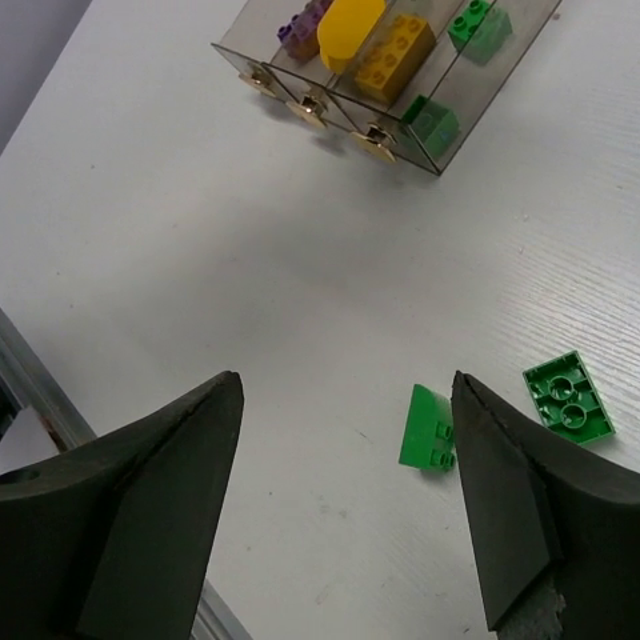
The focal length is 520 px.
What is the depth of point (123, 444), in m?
0.091
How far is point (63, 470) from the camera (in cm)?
7.8
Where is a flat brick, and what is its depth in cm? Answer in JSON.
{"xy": [568, 396], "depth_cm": 27.6}
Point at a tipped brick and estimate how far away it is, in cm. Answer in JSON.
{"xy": [426, 430], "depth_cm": 29.9}
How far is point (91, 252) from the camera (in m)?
0.574
